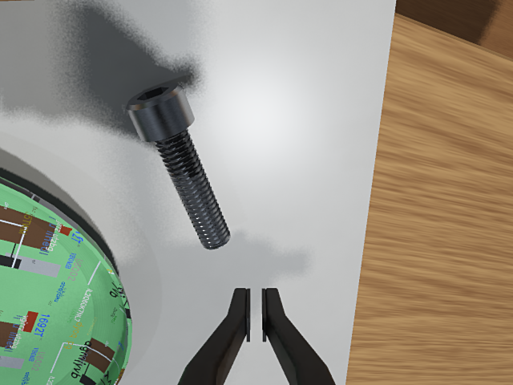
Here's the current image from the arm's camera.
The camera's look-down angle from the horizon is 59°.
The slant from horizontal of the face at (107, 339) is 29°.
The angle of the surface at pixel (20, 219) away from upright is 88°.
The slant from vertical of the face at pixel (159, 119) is 87°.
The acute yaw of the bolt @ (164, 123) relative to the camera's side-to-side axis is 73°.
